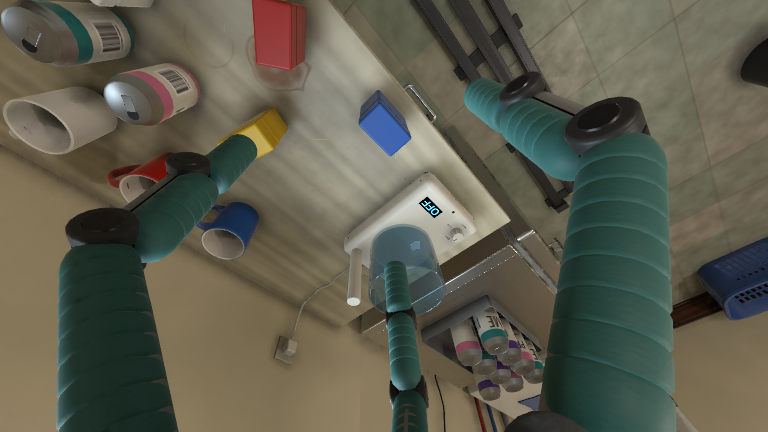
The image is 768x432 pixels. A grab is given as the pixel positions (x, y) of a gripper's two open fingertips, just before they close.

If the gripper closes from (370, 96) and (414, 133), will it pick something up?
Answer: Yes

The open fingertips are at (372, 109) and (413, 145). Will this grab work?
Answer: No

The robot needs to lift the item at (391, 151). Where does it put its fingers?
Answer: [[364, 143], [404, 102]]

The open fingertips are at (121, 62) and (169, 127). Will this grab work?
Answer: Yes

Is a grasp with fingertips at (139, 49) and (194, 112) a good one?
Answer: No

